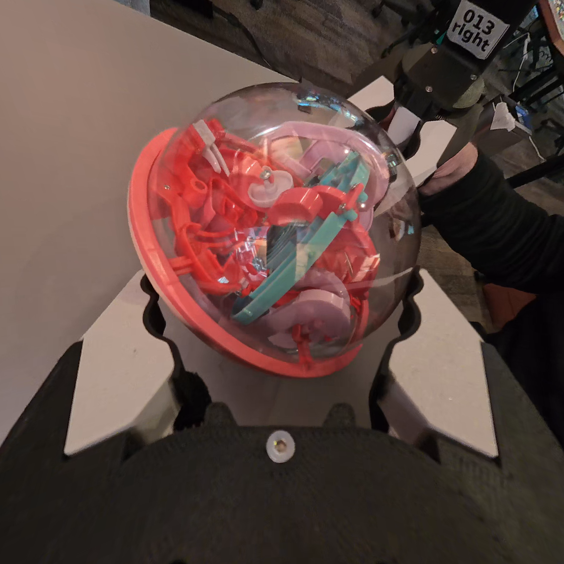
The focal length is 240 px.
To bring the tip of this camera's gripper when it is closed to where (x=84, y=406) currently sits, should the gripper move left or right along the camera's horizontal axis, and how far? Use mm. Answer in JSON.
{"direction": "left", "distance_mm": 50}

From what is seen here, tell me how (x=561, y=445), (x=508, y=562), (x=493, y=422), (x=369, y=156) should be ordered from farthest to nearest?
(x=561, y=445)
(x=369, y=156)
(x=493, y=422)
(x=508, y=562)

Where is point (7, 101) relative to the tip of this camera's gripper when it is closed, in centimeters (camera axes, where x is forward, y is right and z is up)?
(2.9, -20.9, 12.2)

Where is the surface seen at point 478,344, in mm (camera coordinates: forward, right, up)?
(77, 64, -20)

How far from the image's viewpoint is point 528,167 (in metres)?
2.66

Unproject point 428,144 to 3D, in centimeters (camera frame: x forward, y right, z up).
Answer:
(19.0, 11.8, 11.0)

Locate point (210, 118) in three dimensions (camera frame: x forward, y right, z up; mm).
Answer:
(105, -32, 73)

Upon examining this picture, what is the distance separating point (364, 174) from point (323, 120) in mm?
31

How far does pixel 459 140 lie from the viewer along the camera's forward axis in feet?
0.63

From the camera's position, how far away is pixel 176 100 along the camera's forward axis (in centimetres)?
24.0

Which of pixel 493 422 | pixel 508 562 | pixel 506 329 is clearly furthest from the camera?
pixel 506 329

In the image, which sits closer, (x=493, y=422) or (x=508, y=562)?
(x=508, y=562)

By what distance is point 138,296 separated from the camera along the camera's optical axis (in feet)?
0.32

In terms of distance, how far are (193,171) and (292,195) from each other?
0.154 ft

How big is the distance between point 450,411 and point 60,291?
0.772 feet

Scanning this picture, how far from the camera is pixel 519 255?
32.2 cm

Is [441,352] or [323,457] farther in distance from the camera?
[441,352]

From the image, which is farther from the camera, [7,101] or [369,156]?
[7,101]

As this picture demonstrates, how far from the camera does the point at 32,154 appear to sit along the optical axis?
0.18 metres

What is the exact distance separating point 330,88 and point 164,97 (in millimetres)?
1606

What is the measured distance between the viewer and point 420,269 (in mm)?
115

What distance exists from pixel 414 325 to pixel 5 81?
32.6 centimetres

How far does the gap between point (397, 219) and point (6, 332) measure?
0.819 ft

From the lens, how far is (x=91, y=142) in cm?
20.0

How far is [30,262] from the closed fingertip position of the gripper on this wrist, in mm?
181

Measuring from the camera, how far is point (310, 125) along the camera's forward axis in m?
0.11

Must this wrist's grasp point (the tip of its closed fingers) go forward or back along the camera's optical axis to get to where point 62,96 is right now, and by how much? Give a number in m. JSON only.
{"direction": "forward", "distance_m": 0.045}
